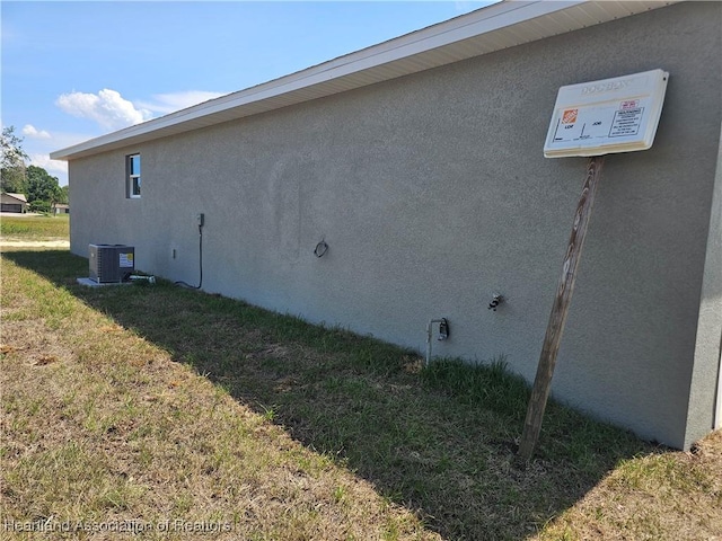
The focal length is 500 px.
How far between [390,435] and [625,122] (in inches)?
88.3

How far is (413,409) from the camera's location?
331 cm

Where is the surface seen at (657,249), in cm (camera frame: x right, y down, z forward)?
(172, -12, 288)

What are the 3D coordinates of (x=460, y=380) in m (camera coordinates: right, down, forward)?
(0.74, 0.82, 3.68)

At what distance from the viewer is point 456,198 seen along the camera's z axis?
4.00 metres

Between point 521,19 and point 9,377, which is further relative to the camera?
point 9,377

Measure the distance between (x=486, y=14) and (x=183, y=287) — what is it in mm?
6136

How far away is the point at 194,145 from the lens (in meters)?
7.78

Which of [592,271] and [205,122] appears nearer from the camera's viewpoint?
[592,271]

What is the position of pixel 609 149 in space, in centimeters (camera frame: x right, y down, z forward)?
(141, -69, 281)

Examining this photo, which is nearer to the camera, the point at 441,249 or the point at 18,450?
the point at 18,450

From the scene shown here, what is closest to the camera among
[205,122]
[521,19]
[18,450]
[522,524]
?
[522,524]

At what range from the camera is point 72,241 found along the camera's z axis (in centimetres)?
1319

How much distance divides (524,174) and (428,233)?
0.99 m

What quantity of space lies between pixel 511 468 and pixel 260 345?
2797 millimetres

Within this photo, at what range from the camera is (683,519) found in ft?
7.32

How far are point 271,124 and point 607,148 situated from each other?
4.34 m

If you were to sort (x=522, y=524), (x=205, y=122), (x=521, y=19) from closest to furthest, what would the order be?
1. (x=522, y=524)
2. (x=521, y=19)
3. (x=205, y=122)

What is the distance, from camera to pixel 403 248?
4.50 metres

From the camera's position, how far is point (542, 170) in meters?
3.43

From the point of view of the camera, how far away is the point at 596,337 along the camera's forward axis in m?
3.18

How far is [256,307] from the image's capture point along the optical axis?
6.43m

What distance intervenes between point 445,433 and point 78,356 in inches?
124
